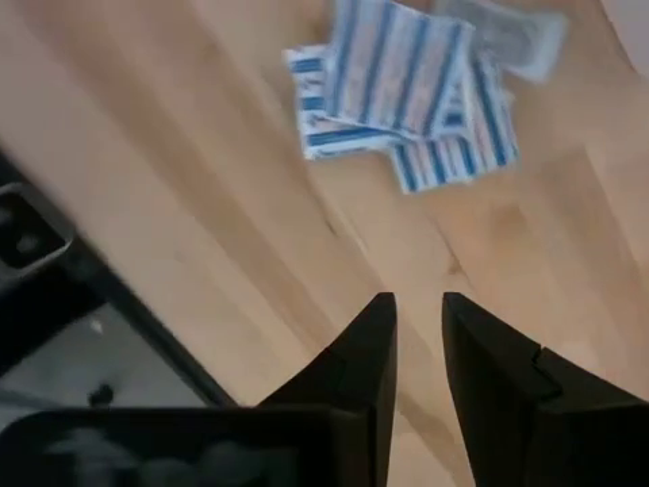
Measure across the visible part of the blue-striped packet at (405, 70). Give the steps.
Actual size ≈ 6.4 cm
Opposite edges: (327, 54), (458, 82)
Size in pixels = √((458 - 327)² + (82 - 54)²) = 134 px
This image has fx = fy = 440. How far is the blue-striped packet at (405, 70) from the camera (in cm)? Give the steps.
Depth = focal length × actual size / size in pixels = 440 × 6.4 / 134 = 21.0 cm
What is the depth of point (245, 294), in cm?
27.3
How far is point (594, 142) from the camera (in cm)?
22.8
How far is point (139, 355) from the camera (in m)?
0.29
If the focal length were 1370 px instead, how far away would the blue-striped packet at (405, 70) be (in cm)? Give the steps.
Depth = focal length × actual size / size in pixels = 1370 × 6.4 / 134 = 65.4 cm
